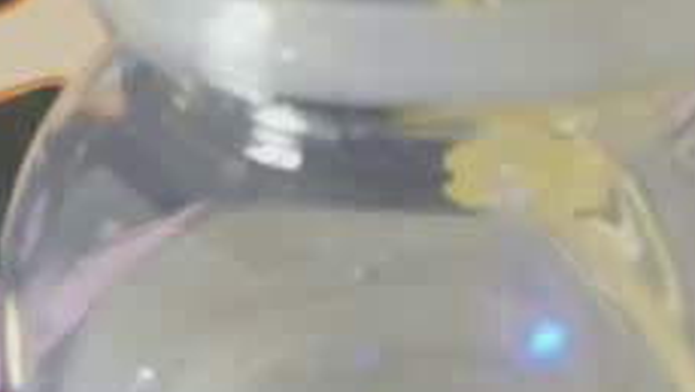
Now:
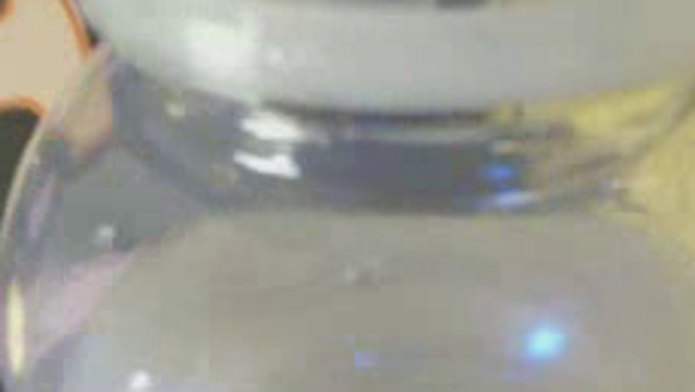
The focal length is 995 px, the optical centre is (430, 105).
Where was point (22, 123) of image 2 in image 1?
[42, 109]
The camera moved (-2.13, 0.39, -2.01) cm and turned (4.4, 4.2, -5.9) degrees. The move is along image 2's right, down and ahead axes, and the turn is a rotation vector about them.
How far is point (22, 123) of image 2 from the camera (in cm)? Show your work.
Same point in image 1: (42, 109)
Lens distortion: too large to triangulate
Depth ≈ 65.3 cm
